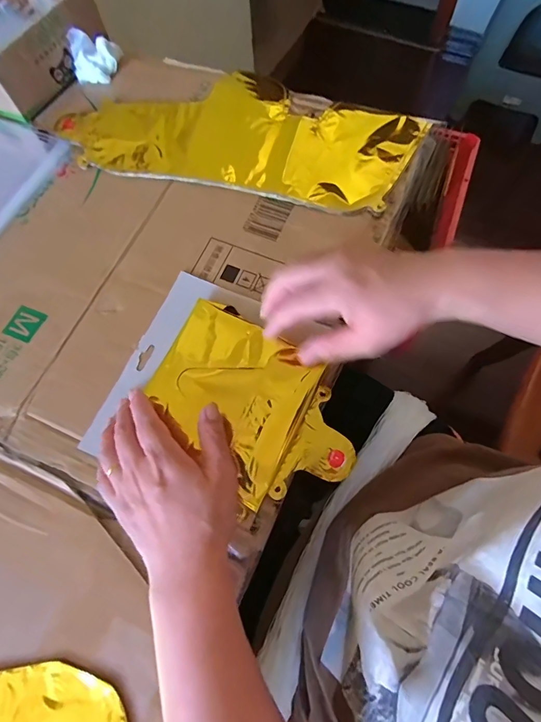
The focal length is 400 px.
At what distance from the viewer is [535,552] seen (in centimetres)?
20.0

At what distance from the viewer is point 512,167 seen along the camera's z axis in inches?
62.25

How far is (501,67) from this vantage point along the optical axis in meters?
1.432

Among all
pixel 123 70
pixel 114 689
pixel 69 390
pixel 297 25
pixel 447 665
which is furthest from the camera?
pixel 297 25

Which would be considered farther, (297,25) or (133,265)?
(297,25)

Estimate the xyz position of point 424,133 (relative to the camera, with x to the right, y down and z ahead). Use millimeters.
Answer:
(184, -271, 475)

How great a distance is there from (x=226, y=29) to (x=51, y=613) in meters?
1.451

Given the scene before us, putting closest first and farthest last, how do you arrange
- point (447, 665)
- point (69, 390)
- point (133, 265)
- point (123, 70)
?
1. point (447, 665)
2. point (69, 390)
3. point (133, 265)
4. point (123, 70)

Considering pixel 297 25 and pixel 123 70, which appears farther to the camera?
pixel 297 25

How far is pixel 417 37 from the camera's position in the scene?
1857 mm

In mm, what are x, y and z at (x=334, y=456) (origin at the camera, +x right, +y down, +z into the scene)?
(55, 82, 342)

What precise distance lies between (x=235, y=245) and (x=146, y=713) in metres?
0.398

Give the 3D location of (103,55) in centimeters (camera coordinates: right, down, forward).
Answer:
(-21.6, -39.4, 51.4)

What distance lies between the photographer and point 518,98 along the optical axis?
157.9cm

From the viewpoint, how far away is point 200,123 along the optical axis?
0.483 m

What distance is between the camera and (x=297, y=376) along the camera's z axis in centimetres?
35.0

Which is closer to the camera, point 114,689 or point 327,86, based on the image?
point 114,689

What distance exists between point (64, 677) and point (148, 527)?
130 mm

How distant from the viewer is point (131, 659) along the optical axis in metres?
0.287

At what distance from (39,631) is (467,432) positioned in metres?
1.417

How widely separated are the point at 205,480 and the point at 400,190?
0.369 metres

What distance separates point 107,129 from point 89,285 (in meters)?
0.208

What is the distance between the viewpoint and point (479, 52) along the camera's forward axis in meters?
1.453
